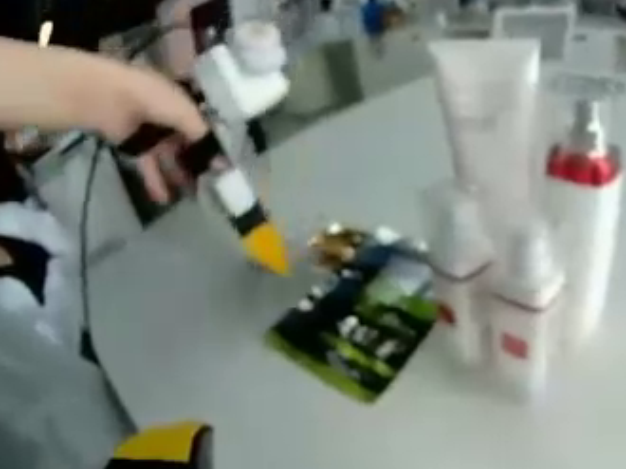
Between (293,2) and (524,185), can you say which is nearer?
(524,185)

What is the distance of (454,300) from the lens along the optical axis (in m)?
0.198

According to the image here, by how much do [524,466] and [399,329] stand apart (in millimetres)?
133

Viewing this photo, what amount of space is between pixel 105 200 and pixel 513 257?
166.7cm

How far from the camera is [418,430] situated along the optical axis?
0.674ft

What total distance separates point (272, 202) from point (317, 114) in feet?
10.021

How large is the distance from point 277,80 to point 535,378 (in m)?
0.279

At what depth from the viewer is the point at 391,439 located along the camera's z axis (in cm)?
20.6

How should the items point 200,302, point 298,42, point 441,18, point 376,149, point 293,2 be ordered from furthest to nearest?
point 293,2, point 298,42, point 441,18, point 376,149, point 200,302

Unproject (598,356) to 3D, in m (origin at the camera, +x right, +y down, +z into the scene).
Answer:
(0.175, 0.077, 0.196)

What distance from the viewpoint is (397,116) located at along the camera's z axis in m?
0.735

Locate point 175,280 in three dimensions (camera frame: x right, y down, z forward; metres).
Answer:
(-0.161, 0.050, 0.446)

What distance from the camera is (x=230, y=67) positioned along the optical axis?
28.4 centimetres

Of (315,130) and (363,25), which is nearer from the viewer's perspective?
(315,130)

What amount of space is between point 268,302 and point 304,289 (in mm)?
35

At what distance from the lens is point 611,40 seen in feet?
5.169

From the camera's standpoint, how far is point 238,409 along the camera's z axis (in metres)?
0.261

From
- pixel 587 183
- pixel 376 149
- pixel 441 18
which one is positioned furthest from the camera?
pixel 441 18

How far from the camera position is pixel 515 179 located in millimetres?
199

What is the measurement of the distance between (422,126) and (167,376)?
0.544 m

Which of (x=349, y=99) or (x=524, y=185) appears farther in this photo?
(x=349, y=99)

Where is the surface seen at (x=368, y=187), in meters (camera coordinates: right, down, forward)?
(0.069, -0.059, 0.495)

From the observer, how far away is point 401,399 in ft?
0.745
